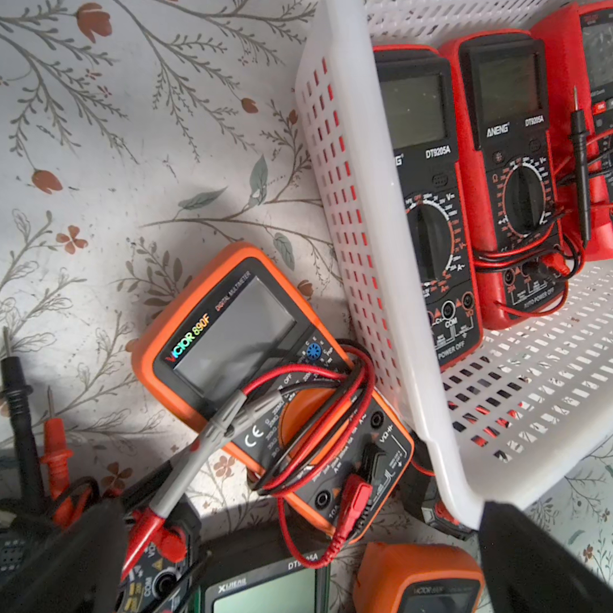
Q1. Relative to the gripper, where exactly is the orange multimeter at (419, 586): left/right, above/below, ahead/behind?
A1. 3 in to the right, 7 in down and 3 in forward

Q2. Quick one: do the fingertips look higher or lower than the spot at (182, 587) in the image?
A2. higher

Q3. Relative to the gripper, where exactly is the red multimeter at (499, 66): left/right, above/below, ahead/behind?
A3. 5 in to the right, 4 in up and 9 in forward

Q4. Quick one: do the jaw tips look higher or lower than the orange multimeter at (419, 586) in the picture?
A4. higher

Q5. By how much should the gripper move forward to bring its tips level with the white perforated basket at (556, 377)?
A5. 5 in

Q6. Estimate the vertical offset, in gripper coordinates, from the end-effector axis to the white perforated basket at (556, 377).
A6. 2 in down

